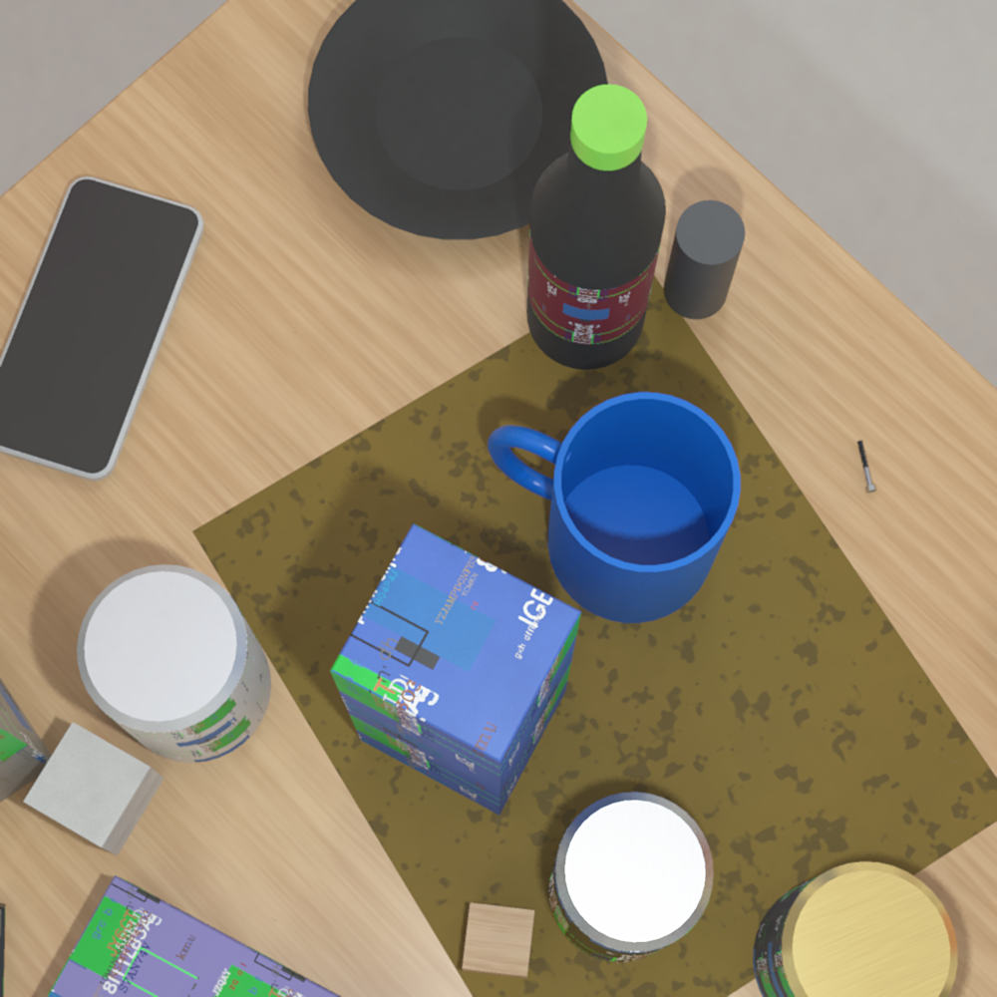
How far away from the viewer does the box @ column 457, row 668 sit?
A: 132.0 centimetres B: 50.6 centimetres C: 81.7 centimetres D: 31.3 centimetres
C
Which one's nearer, the can @ column 630, row 876 or the plate @ column 449, row 108?
A: the plate B: the can
B
Need depth of the bottle @ column 595, row 235 from the camera.
A: 90.0 centimetres B: 161.5 centimetres
A
What is the depth value of the point at column 236, row 218?
A: 61.6 centimetres B: 35.3 centimetres C: 107.3 centimetres D: 20.3 centimetres
C
